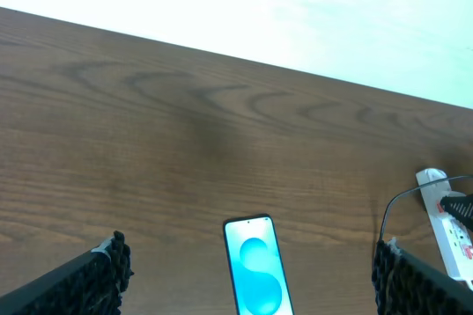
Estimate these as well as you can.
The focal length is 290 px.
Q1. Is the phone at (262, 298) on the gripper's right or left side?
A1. The side of the gripper that the phone is on is the right.

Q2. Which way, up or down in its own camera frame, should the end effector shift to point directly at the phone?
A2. For the fingers to point right at the phone, the wrist-cam view says move down.

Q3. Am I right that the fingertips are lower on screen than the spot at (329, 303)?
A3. No.

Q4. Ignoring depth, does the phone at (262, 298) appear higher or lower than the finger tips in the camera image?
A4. In the camera image, the phone at (262, 298) appears lower than the finger tips.

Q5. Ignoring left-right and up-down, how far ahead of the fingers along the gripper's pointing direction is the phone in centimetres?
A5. Along the tool axis, the phone sits beyond the tool tip by 18.8 centimeters.

